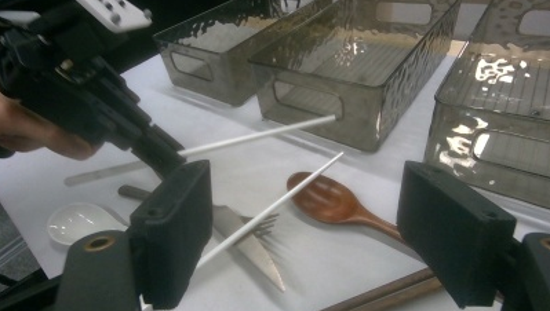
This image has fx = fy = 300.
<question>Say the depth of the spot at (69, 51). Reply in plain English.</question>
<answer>The camera sees the spot at (69, 51) at a depth of 19.2 cm.</answer>
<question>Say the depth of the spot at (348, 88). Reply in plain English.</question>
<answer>The camera sees the spot at (348, 88) at a depth of 26.3 cm.</answer>
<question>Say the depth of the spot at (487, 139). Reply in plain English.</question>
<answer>The camera sees the spot at (487, 139) at a depth of 27.3 cm.</answer>
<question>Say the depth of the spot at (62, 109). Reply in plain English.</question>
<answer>The camera sees the spot at (62, 109) at a depth of 19.7 cm.</answer>
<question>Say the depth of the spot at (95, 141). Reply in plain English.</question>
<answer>The camera sees the spot at (95, 141) at a depth of 21.2 cm.</answer>
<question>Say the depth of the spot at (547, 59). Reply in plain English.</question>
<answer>The camera sees the spot at (547, 59) at a depth of 36.7 cm.</answer>
